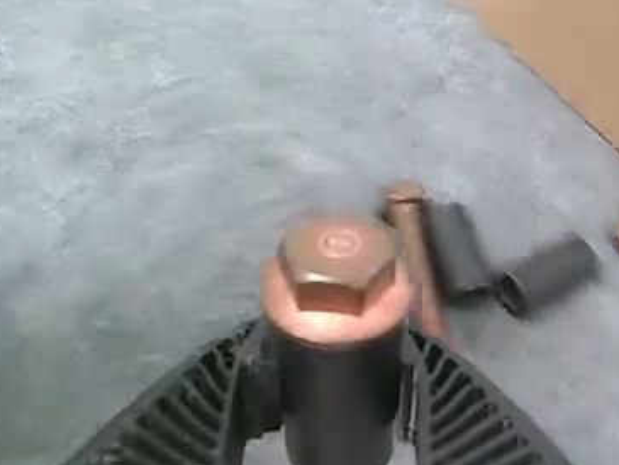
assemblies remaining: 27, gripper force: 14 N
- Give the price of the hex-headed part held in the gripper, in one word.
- Unknown
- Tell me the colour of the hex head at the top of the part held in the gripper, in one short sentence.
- The hex head is a copper brown colour.
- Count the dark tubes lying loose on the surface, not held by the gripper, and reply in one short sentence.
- There are two dark tubes lying loose on the surface.
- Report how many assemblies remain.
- 27 assemblies
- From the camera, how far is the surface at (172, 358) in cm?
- approx. 24.8 centimetres
